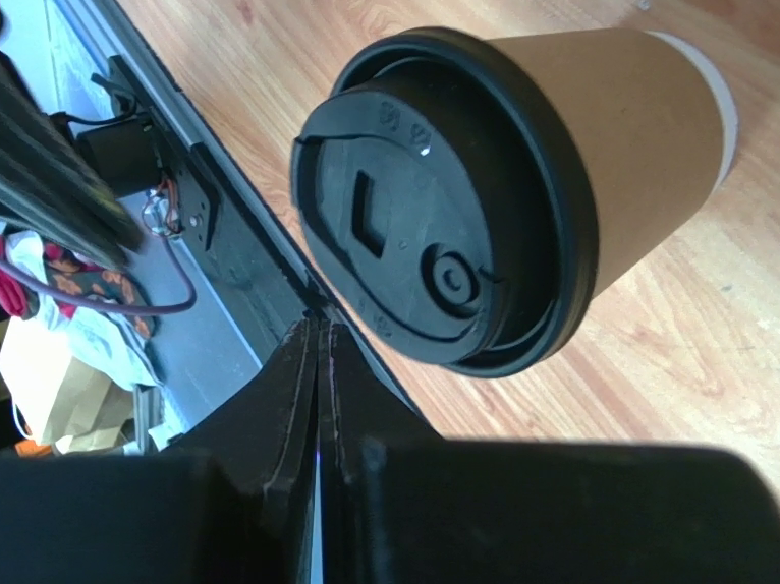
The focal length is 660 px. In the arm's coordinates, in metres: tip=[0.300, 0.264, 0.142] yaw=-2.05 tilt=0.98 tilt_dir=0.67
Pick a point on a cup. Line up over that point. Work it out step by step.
Cup: pixel (505, 160)
Going straight down, the gripper lands at: (405, 291)
Gap right in the picture ≈ 0.021 m
Gap up in the picture ≈ 0.041 m
Picture right, in the arm's axes = (cos(yaw), sin(yaw)) = (cos(-2.05), sin(-2.05)) = (-0.461, -0.887)
Picture up, in the arm's axes = (-sin(yaw), cos(yaw)) = (0.887, -0.461)
Move = gap right × picture right + gap up × picture up = 0.021 × (-0.461, -0.887) + 0.041 × (0.887, -0.461) = (0.027, -0.038) m
Target = tip + move = (0.300, 0.264) + (0.027, -0.038) = (0.327, 0.226) m
Distance to move = √(0.027² + (-0.038)²) = 0.047 m
Lined up already (within 0.02 m)? 0.047 ≥ 0.02, so no
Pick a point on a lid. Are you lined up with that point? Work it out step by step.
Lid: pixel (442, 195)
Going straight down, the gripper lands at: (405, 291)
Gap right in the picture ≈ 0.012 m
Gap up in the picture ≈ 0.032 m
Picture right, in the arm's axes = (cos(yaw), sin(yaw)) = (cos(-2.05), sin(-2.05)) = (-0.461, -0.887)
Picture up, in the arm's axes = (-sin(yaw), cos(yaw)) = (0.887, -0.461)
Move = gap right × picture right + gap up × picture up = 0.012 × (-0.461, -0.887) + 0.032 × (0.887, -0.461) = (0.023, -0.025) m
Target = tip + move = (0.300, 0.264) + (0.023, -0.025) = (0.323, 0.239) m
Distance to move = √(0.023² + (-0.025)²) = 0.034 m
Lined up (within 0.02 m)? 0.034 ≥ 0.02, so no
